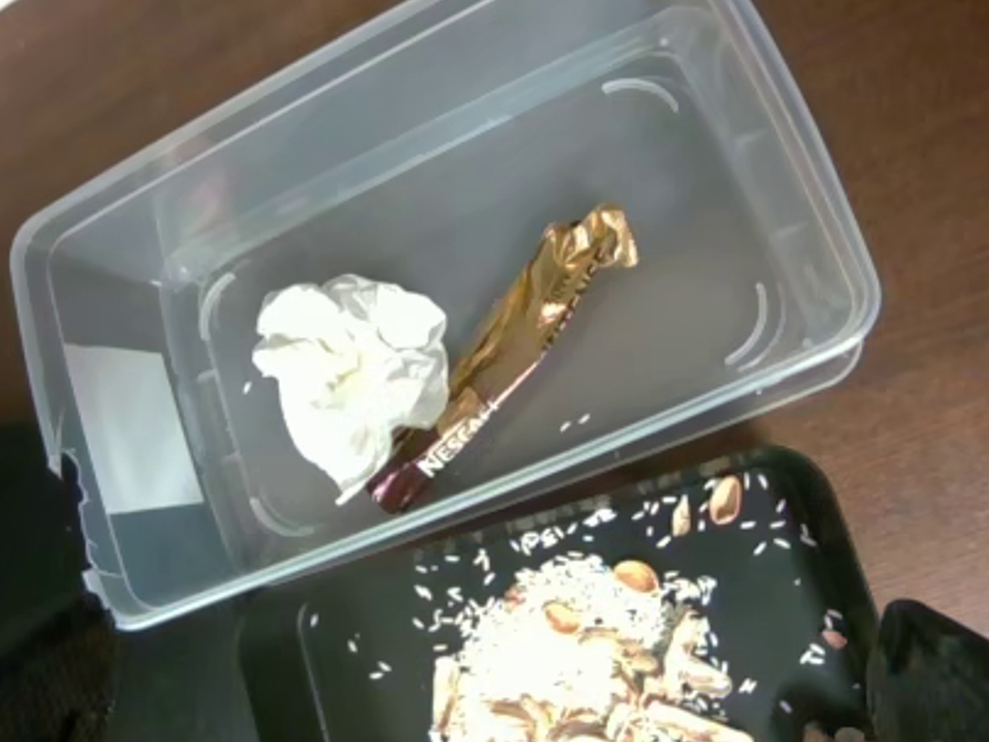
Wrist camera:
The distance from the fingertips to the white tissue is 11 inches.
